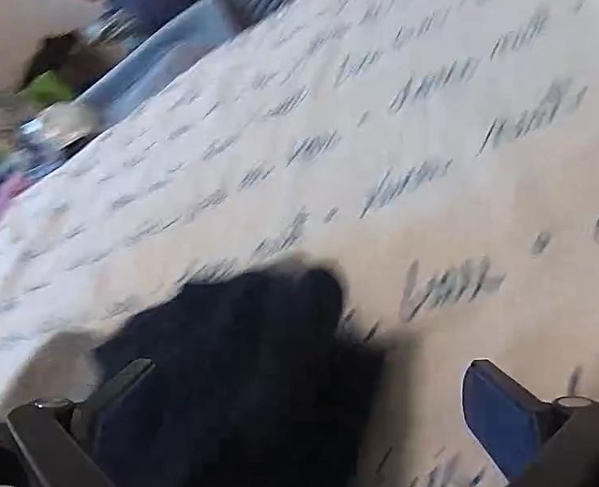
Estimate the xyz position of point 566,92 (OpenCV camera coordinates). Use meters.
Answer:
(0.098, -0.056, 0.201)

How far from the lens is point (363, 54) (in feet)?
1.135

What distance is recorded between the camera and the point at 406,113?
0.272 metres

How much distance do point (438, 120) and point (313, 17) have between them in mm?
247

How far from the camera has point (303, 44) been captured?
1.404 ft

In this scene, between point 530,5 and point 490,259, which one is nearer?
point 490,259

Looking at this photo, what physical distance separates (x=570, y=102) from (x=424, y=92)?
8.9cm

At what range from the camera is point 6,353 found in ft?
1.445

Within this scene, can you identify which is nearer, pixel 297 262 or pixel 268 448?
pixel 268 448

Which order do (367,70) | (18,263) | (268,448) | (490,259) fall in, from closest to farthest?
(268,448) → (490,259) → (367,70) → (18,263)

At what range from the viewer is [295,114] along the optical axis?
35.5cm

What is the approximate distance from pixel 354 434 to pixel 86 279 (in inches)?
11.95

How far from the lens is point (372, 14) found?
379mm

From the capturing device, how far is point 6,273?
605mm

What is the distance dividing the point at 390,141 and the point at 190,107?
29.9 centimetres

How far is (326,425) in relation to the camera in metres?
0.171

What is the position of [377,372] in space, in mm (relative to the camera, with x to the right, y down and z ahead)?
(24, 40, 181)
